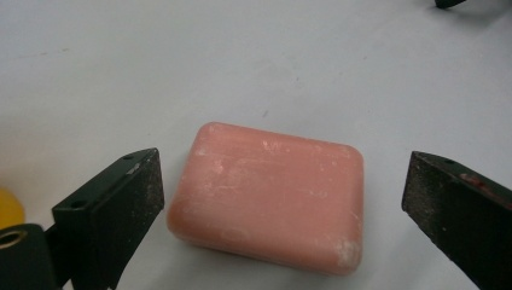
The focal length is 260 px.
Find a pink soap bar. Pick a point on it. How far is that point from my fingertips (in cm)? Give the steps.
Where the fingertips would meet: pixel (278, 162), depth ≈ 11.4 cm
Pink soap bar: pixel (267, 202), depth ≈ 10.5 cm
Ahead = object depth − fingertip depth = 10.5 − 11.4 = -0.9 cm
Right of the fingertips ≈ -0.5 cm
Down from the fingertips ≈ 1.5 cm
Straight-line distance = √(ahead² + right² + down²) = √((-0.9)² + (-0.5)² + 1.5²) = 1.8 cm
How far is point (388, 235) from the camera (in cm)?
12.4
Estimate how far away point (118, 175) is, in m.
0.071
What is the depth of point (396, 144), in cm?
14.9
